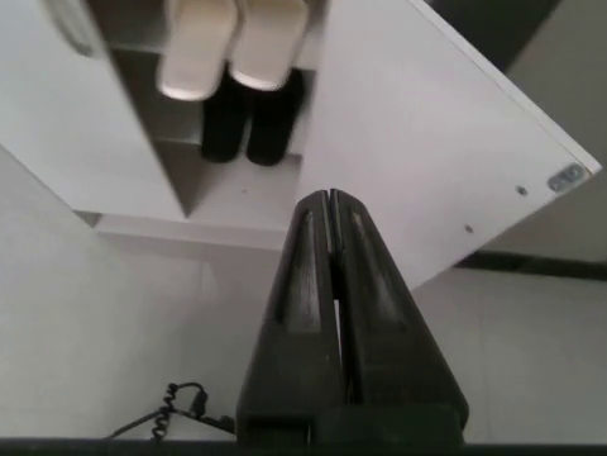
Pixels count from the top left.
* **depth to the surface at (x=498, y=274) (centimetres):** 115
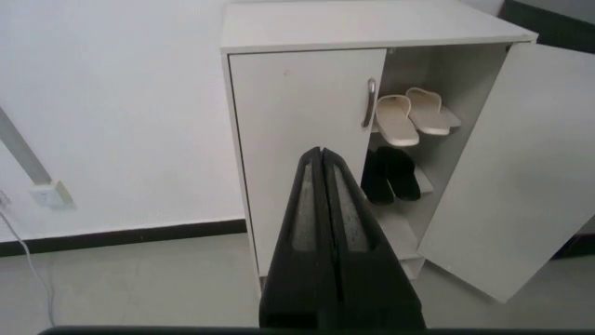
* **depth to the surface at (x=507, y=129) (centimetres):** 64
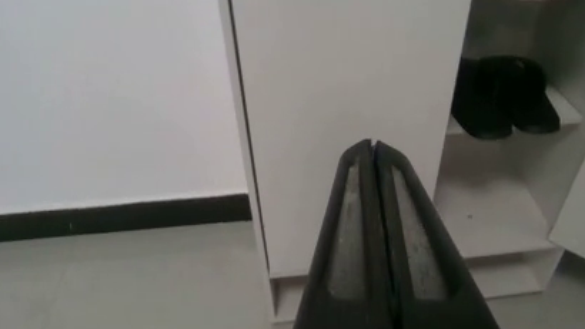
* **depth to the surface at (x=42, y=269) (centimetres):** 102
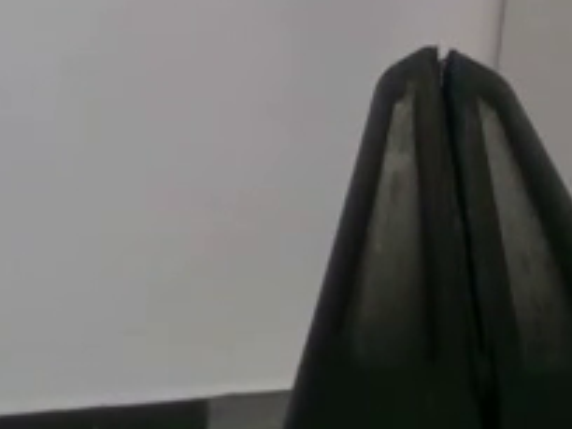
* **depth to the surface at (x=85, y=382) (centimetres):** 105
